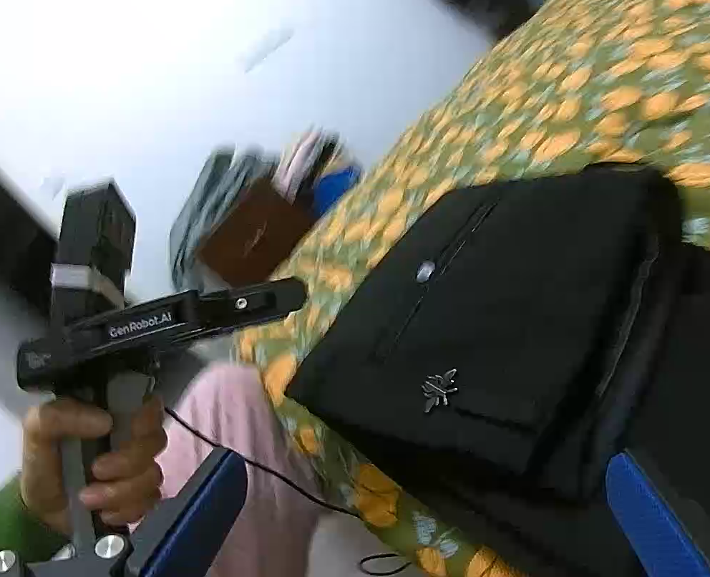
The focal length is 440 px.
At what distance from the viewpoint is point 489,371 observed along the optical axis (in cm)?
18.2

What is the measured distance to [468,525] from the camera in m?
0.18

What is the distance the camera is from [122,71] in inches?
64.15

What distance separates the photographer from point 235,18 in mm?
1797

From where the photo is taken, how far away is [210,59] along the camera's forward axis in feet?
5.88

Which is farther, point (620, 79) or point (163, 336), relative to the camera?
point (620, 79)

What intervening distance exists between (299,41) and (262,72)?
261mm

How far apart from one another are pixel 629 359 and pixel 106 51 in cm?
222.0

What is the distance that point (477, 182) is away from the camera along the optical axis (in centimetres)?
43.8

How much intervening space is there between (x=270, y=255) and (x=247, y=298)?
1380 millimetres

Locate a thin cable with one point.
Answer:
[274, 472]

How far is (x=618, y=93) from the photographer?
35.3cm

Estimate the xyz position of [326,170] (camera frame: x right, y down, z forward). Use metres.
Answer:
(-0.128, -0.486, 1.785)

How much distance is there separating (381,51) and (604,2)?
5.567 feet

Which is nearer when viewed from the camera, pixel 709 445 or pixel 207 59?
pixel 709 445

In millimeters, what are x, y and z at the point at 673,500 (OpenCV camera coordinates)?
(66, 44, 67)

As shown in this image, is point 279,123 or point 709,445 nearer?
point 709,445

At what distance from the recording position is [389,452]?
0.723 ft

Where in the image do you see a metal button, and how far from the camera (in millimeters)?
[426, 268], 256 millimeters
